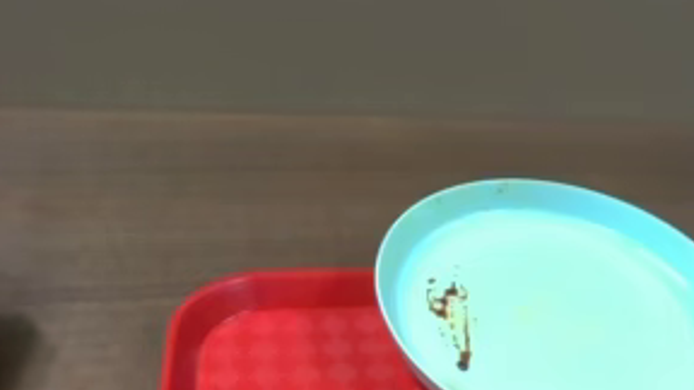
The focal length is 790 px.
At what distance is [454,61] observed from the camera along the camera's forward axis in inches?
24.11

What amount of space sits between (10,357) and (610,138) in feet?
1.513

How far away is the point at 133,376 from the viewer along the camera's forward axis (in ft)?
1.163

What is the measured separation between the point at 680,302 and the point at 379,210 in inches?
7.38

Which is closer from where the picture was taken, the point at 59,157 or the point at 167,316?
the point at 167,316

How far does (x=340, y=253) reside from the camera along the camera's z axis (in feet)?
1.484

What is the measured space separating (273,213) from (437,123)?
18.8 cm

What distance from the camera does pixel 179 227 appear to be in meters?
0.466

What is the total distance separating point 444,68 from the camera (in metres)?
0.615

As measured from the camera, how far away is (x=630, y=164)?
0.580m

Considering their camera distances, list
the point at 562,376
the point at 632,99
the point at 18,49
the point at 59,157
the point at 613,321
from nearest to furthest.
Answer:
the point at 562,376
the point at 613,321
the point at 59,157
the point at 18,49
the point at 632,99

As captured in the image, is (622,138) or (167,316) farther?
(622,138)

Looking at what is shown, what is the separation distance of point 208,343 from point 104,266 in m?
0.091

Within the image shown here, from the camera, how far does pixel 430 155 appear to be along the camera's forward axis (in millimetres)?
572

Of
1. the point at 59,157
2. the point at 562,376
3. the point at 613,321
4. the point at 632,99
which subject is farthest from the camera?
the point at 632,99

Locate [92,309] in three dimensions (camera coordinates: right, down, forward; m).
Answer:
(-0.127, 0.057, 0.395)

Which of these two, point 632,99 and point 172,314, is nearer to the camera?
point 172,314

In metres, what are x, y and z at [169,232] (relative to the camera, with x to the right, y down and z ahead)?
(-0.103, 0.022, 0.463)

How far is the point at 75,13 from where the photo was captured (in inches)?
22.41

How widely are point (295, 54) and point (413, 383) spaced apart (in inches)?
12.53

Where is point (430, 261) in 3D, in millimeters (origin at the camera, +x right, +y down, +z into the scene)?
(44, 35, 407)

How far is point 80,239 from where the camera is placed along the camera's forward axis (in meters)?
0.450

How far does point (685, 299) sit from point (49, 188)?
37.9 centimetres
